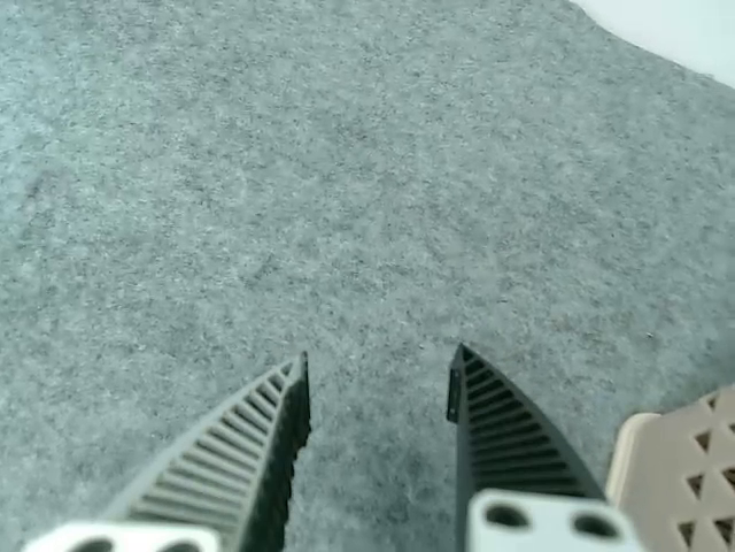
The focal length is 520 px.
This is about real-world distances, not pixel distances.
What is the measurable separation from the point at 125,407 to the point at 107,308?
36 millimetres

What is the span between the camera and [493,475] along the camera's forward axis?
0.090 metres

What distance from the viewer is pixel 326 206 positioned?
0.722 ft

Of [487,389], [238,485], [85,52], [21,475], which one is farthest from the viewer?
[85,52]

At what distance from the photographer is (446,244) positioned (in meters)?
0.224

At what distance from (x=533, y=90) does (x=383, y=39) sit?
0.082 metres

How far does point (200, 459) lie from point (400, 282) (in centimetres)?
13.4

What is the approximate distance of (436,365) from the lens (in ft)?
0.663

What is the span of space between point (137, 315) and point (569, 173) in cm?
20.3

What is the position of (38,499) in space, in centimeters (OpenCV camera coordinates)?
(-9.8, 7.0, 16.1)

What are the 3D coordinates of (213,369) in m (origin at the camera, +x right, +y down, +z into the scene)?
(-0.051, 0.035, 0.185)

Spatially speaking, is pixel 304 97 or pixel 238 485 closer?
pixel 238 485

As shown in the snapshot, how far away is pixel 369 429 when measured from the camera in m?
0.188

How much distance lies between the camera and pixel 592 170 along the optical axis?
0.257 metres

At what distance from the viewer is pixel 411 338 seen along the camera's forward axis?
0.669ft

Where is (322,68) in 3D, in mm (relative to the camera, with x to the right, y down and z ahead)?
(-17, -98, 253)

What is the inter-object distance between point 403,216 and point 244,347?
8.7 centimetres

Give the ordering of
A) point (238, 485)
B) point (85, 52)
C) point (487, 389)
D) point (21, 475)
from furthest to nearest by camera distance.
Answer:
1. point (85, 52)
2. point (21, 475)
3. point (487, 389)
4. point (238, 485)

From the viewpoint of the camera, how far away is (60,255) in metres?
0.189

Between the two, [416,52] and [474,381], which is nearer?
[474,381]

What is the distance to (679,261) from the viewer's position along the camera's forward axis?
0.244 metres

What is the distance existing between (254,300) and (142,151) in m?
0.079

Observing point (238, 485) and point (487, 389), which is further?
point (487, 389)
